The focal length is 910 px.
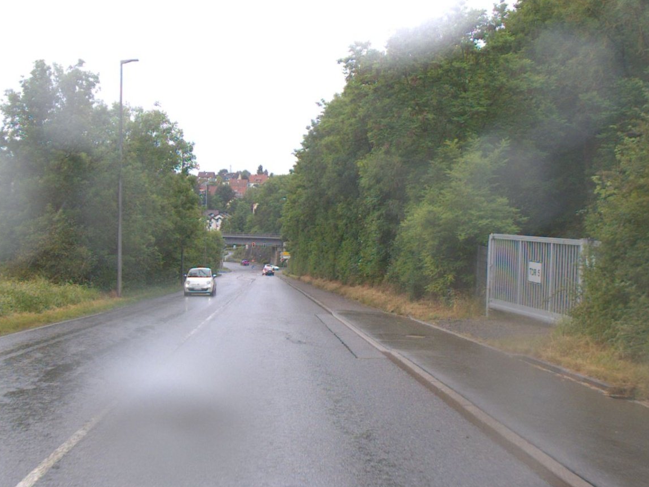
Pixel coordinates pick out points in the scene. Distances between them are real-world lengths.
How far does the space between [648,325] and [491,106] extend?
1977cm

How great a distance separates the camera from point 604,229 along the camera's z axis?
53.1 ft

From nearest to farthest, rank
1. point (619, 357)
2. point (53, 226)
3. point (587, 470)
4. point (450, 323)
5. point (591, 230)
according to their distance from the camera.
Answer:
point (587, 470)
point (619, 357)
point (591, 230)
point (450, 323)
point (53, 226)

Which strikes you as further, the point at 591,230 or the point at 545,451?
the point at 591,230

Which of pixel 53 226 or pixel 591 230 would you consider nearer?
pixel 591 230

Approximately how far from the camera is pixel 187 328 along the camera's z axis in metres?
22.1

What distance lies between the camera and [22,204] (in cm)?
3944

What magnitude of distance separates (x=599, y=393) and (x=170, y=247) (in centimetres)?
5810

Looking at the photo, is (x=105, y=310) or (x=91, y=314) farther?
(x=105, y=310)

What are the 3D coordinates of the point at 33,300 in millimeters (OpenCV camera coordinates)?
(-8149, 1510, 25081)

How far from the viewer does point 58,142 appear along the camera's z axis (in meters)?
38.0

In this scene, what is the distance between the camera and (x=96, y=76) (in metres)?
40.5

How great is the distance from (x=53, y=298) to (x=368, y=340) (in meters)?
13.9

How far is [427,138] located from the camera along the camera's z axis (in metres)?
32.5

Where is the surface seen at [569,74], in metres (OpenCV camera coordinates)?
(9.63, -6.36, 36.53)

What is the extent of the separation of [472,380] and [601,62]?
2688cm

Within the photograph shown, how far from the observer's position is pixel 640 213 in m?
14.4

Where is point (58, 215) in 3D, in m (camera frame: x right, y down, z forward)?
(-11.16, -1.15, 37.71)

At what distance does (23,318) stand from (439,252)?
13.0 metres

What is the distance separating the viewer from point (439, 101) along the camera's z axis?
32480 mm

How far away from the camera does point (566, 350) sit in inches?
611

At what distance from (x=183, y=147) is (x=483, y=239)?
25610 mm

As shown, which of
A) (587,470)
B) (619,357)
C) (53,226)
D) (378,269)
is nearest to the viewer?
(587,470)
